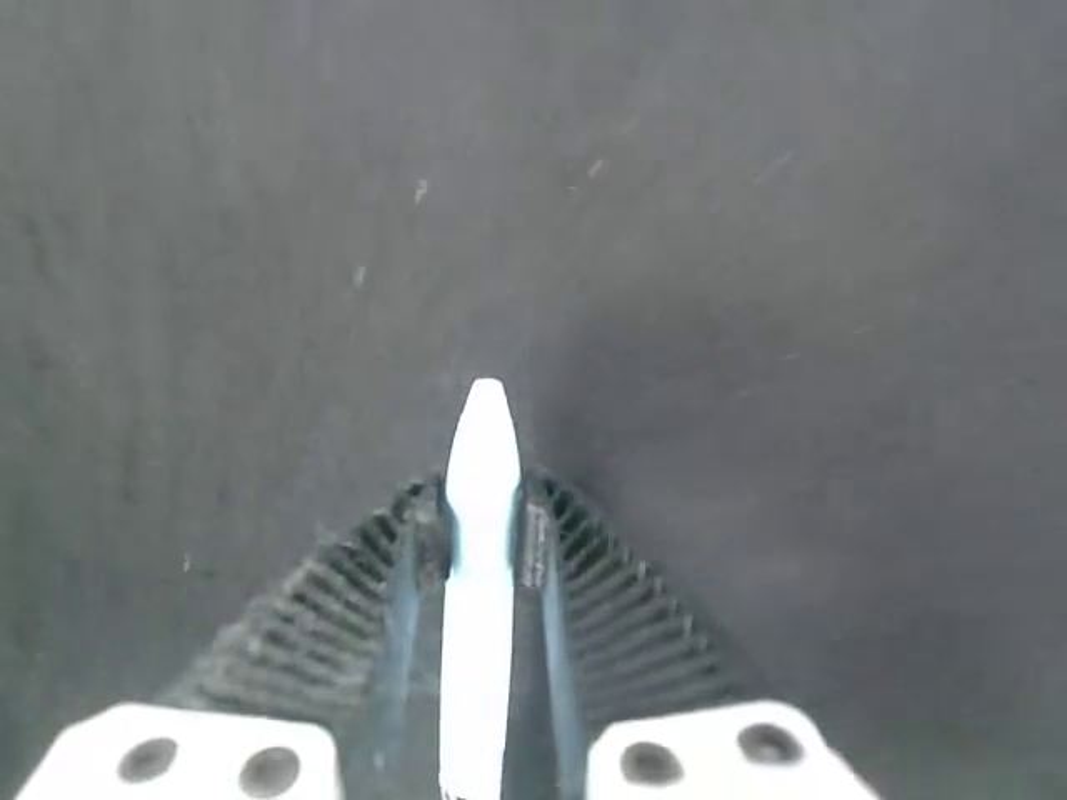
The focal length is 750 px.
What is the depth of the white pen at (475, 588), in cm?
13.2
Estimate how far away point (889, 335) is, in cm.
13.7
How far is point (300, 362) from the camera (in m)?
0.141
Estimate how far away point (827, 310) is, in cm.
13.6
